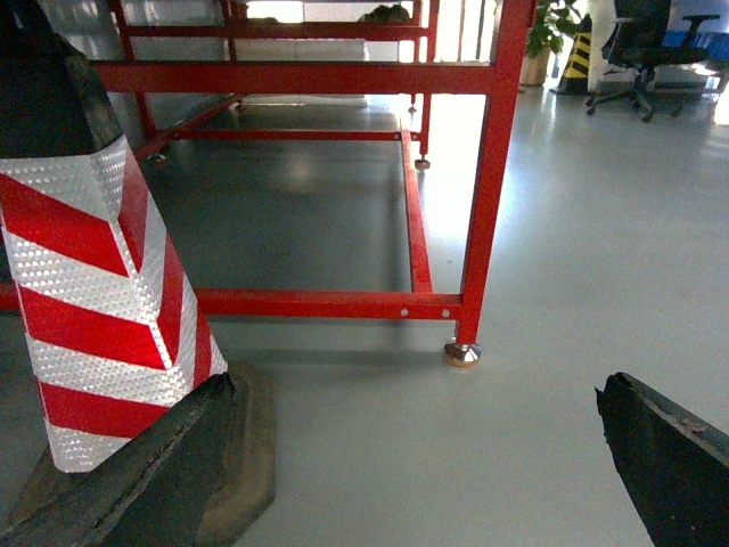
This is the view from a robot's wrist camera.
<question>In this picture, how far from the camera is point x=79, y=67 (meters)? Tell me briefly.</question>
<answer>Somewhere near 0.436 m.</answer>
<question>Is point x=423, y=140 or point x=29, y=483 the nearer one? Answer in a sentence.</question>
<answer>I'd say point x=29, y=483.</answer>
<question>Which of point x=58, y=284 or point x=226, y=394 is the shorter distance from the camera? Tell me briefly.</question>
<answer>Looks like point x=226, y=394.</answer>
